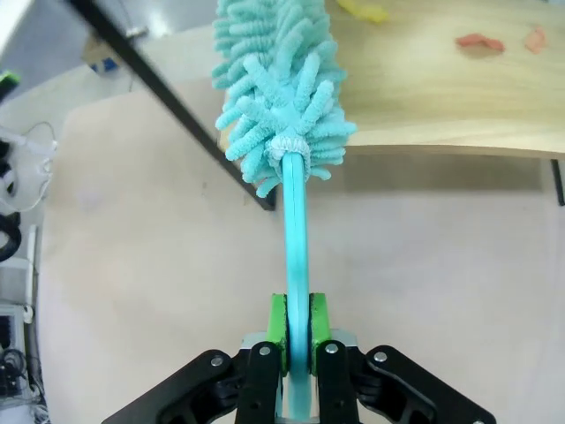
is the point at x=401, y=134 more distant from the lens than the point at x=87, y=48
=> no
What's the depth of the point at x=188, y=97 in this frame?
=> 434 mm
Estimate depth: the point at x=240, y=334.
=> 356 mm
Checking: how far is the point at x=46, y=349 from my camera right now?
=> 400 mm
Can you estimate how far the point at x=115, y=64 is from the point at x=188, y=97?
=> 1681 mm
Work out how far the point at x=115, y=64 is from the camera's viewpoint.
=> 1628 mm
